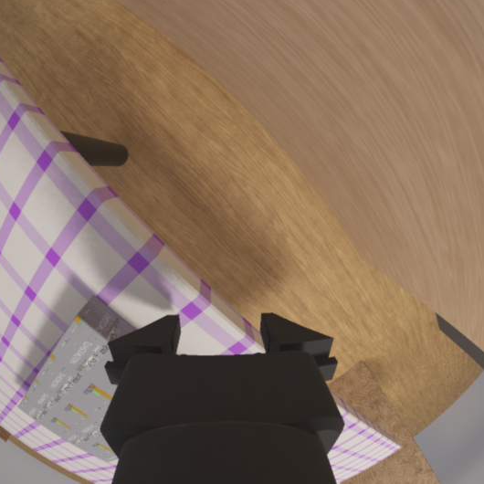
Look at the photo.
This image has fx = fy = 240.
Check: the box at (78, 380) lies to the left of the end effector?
yes

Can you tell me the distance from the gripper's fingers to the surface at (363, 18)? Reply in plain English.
Straight-line range from the fingertips to the surface at (363, 18): 0.360 meters.

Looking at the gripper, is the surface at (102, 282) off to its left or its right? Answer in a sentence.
The surface at (102, 282) lies to the gripper's left.

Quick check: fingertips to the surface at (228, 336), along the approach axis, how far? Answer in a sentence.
Looking down the gripper's axis, the fingertips are behind the surface at (228, 336) by 0.016 meters.

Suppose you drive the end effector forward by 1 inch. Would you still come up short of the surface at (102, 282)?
no

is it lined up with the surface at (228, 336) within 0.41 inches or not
no

